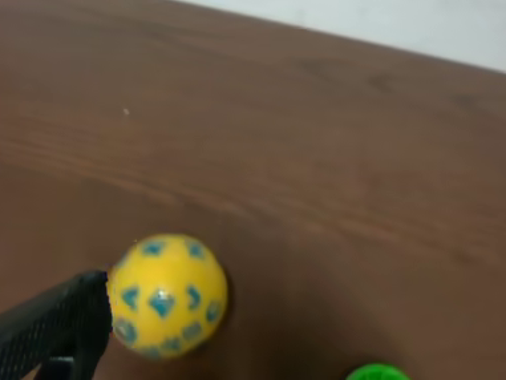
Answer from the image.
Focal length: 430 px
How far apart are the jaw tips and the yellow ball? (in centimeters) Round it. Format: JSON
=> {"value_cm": 15}
